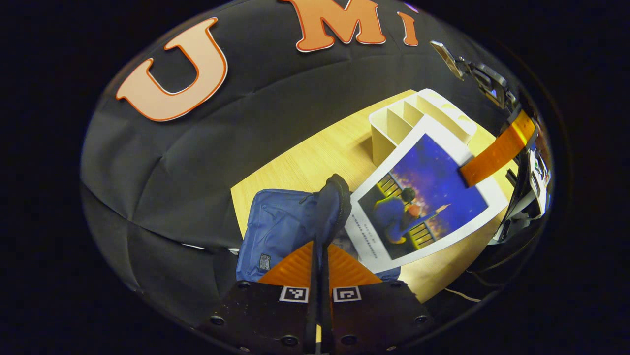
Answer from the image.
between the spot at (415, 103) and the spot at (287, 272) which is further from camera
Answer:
Probably the spot at (415, 103).
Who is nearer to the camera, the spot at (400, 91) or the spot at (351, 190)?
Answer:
I'd say the spot at (351, 190).
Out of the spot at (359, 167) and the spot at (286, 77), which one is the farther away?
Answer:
My answer is the spot at (359, 167).
